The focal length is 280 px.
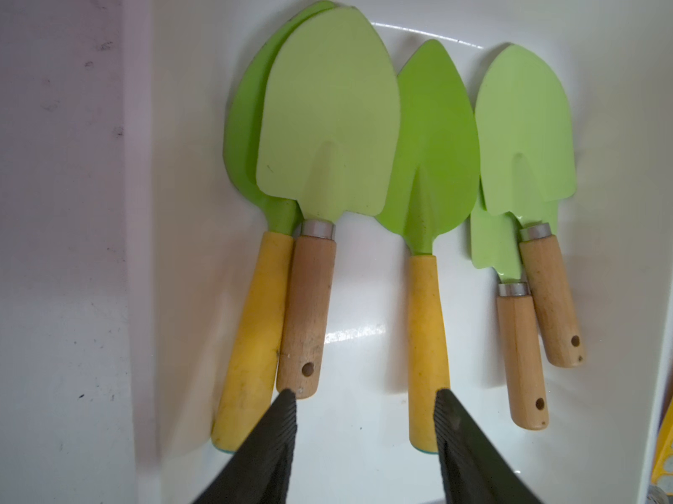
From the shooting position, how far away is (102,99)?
0.148m

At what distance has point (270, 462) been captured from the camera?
0.241 ft

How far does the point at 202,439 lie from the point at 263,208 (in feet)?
0.354

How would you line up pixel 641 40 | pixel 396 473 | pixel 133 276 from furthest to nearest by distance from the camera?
1. pixel 396 473
2. pixel 641 40
3. pixel 133 276

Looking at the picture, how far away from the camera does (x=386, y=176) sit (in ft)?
0.508

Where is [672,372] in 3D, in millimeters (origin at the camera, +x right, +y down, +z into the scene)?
(312, 105, 231)

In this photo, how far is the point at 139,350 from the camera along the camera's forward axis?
9.6 cm

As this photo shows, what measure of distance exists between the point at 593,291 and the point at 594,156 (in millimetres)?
81

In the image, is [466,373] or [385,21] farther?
[466,373]

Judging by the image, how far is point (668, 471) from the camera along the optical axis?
22.7 cm

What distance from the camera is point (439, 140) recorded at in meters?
0.161

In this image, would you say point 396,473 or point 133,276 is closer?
point 133,276

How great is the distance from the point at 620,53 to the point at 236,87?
0.215 metres

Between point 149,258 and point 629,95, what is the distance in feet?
0.813

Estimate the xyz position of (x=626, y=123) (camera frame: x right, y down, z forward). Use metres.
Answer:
(0.170, -0.071, 0.147)

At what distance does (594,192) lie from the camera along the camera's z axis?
0.538ft

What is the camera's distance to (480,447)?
0.215ft

